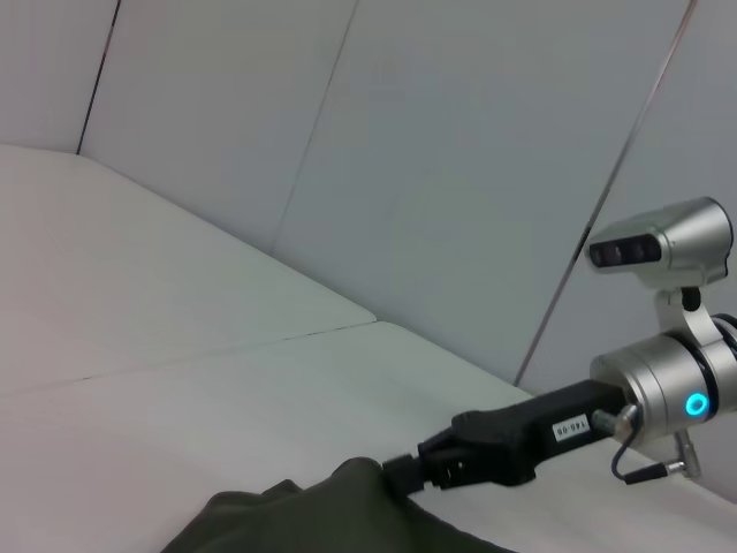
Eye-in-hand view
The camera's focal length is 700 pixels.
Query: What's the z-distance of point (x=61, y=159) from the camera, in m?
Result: 1.040 m
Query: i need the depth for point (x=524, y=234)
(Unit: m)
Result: 0.824 m
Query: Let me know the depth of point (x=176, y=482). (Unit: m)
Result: 0.407 m
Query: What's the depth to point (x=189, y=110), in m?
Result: 1.027 m
